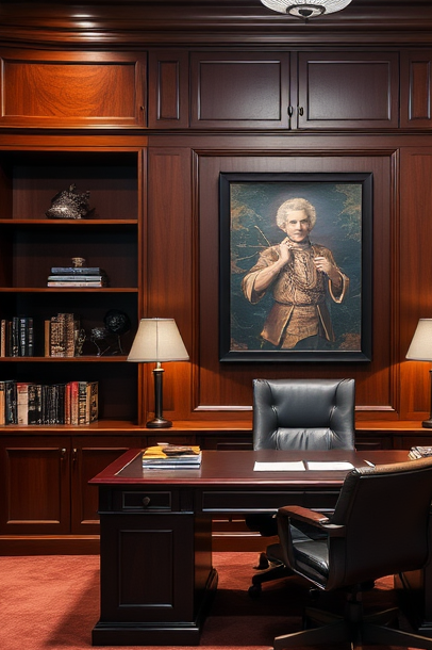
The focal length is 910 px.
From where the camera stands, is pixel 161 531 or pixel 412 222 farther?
pixel 412 222

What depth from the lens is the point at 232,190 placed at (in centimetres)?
541

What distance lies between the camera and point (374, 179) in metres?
5.31

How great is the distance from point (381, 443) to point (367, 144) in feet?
5.78

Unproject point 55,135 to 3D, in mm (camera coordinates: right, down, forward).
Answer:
(-920, -1101, 5419)

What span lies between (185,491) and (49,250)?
8.03 ft

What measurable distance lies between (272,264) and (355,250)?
1.65 feet

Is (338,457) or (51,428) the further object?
(51,428)

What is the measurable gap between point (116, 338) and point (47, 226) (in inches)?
30.7

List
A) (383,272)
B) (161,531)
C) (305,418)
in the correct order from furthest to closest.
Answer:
(383,272), (305,418), (161,531)

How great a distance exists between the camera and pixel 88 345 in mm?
5565

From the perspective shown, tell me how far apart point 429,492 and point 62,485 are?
2.64m

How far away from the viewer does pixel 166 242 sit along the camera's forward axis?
17.8 feet

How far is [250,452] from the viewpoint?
4.32 metres

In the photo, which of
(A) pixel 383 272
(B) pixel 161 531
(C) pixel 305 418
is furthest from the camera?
(A) pixel 383 272

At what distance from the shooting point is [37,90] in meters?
5.44

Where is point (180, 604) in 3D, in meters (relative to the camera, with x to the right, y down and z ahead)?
(-0.14, 1.18, 3.85)

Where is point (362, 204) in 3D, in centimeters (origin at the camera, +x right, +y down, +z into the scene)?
(87, -72, 532)

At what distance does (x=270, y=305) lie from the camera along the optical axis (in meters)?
5.39

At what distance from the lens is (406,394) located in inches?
209

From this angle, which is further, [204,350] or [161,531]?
[204,350]

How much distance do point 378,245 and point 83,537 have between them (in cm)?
243

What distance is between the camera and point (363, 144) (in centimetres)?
532
